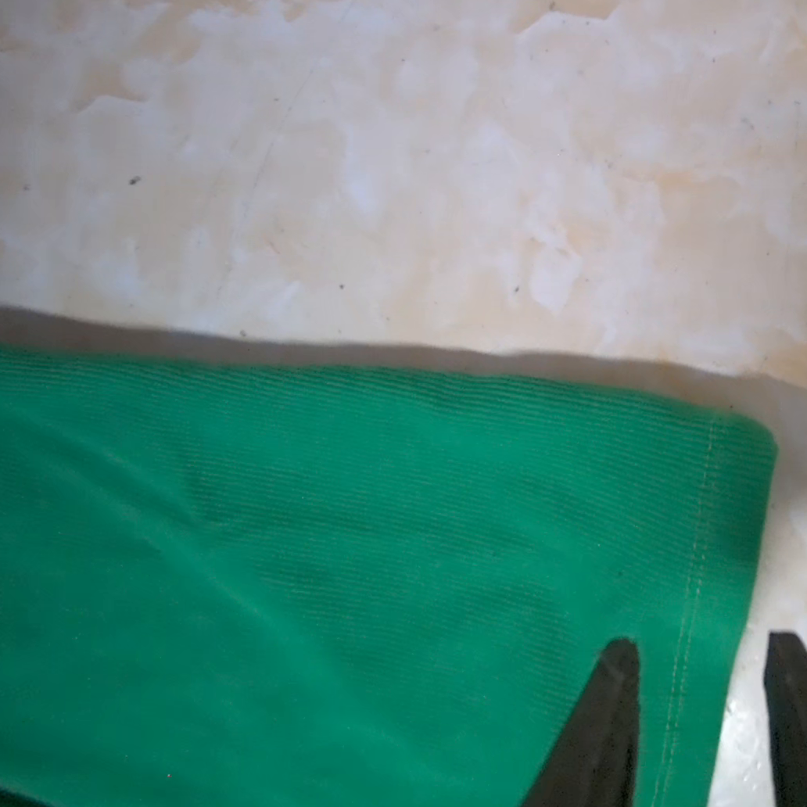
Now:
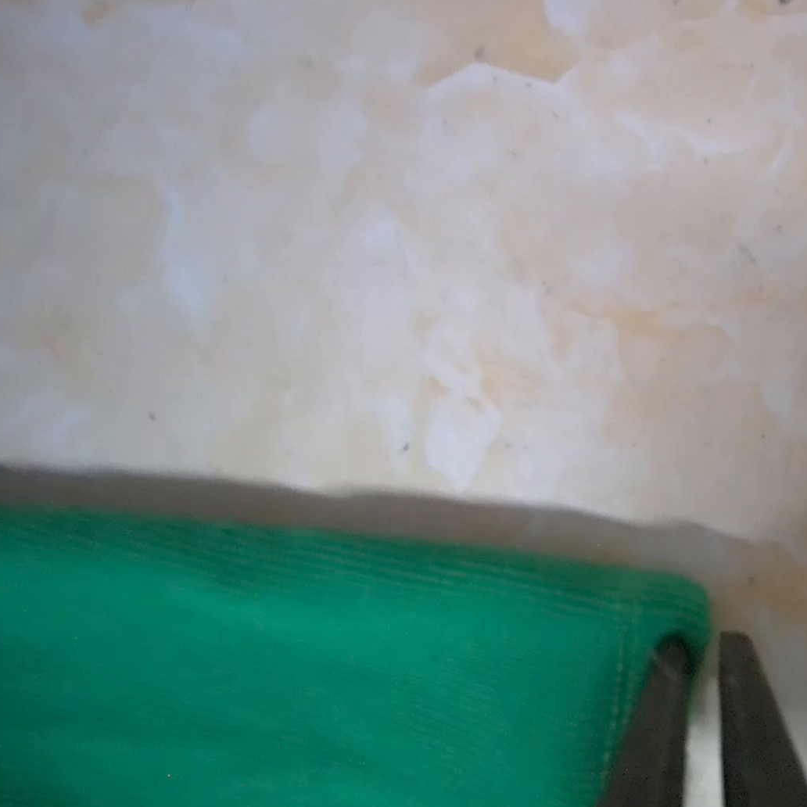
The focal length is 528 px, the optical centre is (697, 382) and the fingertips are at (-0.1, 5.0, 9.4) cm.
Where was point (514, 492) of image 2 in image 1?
[594, 313]
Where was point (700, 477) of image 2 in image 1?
[724, 288]
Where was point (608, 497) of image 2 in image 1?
[660, 309]
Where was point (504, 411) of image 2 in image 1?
[583, 255]
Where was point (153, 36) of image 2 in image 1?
[332, 22]
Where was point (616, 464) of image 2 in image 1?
[664, 285]
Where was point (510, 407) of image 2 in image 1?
[587, 252]
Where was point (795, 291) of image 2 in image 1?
[784, 145]
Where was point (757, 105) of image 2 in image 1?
[747, 16]
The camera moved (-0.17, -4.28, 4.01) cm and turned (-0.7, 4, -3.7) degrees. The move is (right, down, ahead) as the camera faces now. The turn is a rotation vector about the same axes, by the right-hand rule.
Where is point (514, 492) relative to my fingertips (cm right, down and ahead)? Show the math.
Match in image 1: (594, 313)
Lens distortion: small
Corrected for the turn = (594, 313) rotated by (0.7, -4, 3.7) degrees = (560, 297)
Parallax in y = 297 - 492 = -195 px
Pixels from centre = 297 - 382 = -85 px
Depth = (focal length × move down - pixels from centre × move ahead) / parallax = (528 × (-4.28) - (-85) × 4.01) / (-195) = (-2259.84 - (-340.85)) / (-195) = -1918.99 / (-195) = 9.8 cm
Right of the camera ≈ -3.4 cm
Down from the camera ≈ 1.9 cm
Offset = (right, down, depth) - fingertips = (-3.4, 1.9, 9.8) - (-0.1, 5.0, 9.4) = (-3.3, -3.1, 0.4) cm
Would closing now pinch that exact spot? no
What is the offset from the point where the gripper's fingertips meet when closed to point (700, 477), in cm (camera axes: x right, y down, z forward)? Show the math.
Match in image 1: (724, 288)
Lens distortion: small
Corrected for the turn = (724, 288) rotated by (0.7, -4, 3.7) degrees = (693, 282)
Parallax in y = 282 - 477 = -195 px
Pixels from centre = 282 - 382 = -100 px
Depth = (focal length × move down - pixels from centre × move ahead) / parallax = (528 × (-4.28) - (-100) × 4.01) / (-195) = (-2259.84 - (-401)) / (-195) = -1858.84 / (-195) = 9.5 cm
Right of the camera = (x - centre x) × depth / focal length = (700 - 697) × 9.5 / 528 = 0.1 cm
Down from the camera = (y - centre y) × depth / focal length = (477 - 382) × 9.5 / 528 = 1.7 cm
Offset = (right, down, depth) - fingertips = (0.1, 1.7, 9.5) - (-0.1, 5.0, 9.4) = (0.2, -3.3, 0.1) cm
Would closing now pinch that exact spot? no
